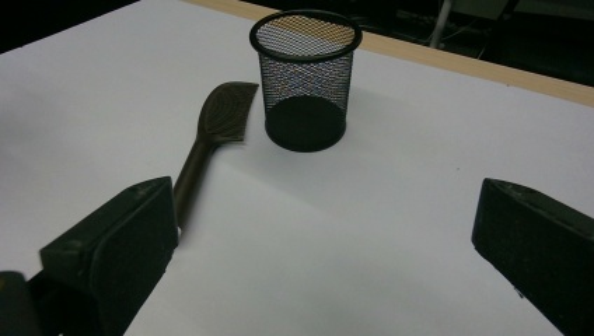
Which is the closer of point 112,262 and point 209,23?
point 112,262

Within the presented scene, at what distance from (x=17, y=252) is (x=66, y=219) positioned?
0.119 feet

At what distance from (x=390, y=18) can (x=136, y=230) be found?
1741 mm

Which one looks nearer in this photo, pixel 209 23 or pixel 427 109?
pixel 427 109

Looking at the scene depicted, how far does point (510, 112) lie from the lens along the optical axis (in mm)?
319

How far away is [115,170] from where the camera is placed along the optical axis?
0.914ft

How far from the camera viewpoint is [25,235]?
235 mm

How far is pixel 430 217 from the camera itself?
9.43 inches

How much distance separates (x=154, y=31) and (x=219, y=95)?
0.218 meters

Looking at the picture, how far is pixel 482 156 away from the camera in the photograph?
0.925ft

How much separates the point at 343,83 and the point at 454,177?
0.127 metres

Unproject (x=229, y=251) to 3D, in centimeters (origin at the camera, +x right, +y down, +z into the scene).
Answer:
(-4.9, 6.2, 22.4)

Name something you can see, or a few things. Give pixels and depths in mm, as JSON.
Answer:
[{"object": "comb", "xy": [210, 140], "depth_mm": 287}]

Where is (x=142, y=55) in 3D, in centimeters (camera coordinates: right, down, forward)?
(-21.3, -15.5, 41.8)

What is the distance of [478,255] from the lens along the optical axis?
0.714 feet

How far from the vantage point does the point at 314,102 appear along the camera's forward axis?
0.250 m

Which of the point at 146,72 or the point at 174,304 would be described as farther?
the point at 146,72

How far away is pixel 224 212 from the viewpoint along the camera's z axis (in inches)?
9.72
